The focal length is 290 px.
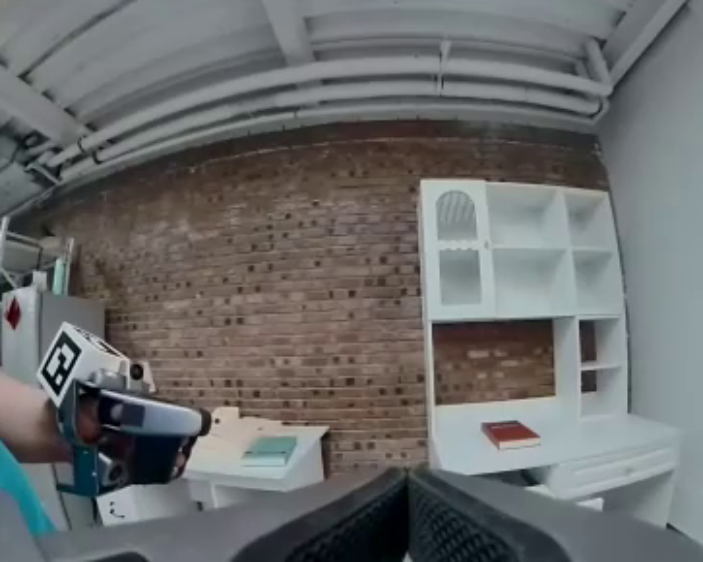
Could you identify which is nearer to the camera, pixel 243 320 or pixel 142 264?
pixel 243 320

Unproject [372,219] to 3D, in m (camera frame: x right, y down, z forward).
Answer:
(0.115, -0.346, 1.667)

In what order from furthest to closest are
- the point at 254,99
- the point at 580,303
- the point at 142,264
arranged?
the point at 142,264 > the point at 254,99 > the point at 580,303

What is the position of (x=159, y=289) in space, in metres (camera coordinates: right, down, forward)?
(-1.255, 0.024, 1.828)

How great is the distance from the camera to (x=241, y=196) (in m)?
1.85

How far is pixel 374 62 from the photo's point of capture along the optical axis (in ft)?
4.61

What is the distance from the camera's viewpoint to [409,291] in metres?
1.55

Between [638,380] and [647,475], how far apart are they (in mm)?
773

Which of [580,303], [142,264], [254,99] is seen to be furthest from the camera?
[142,264]

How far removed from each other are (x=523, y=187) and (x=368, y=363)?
3.905ft

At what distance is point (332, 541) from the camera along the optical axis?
0.06m

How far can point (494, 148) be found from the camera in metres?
1.65

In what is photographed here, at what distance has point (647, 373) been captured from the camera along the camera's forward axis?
105.8 centimetres

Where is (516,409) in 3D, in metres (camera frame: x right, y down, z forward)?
(0.831, 0.648, 1.246)

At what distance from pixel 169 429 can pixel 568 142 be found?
2.36 meters

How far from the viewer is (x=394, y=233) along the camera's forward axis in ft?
5.35

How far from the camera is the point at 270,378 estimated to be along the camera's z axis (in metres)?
1.58

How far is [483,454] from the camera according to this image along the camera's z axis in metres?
0.85

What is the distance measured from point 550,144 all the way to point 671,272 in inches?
43.40

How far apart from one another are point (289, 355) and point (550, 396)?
4.767ft

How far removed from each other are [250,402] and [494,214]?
1.72 m

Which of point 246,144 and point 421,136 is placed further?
point 246,144

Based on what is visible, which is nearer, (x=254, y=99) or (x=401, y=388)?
(x=401, y=388)
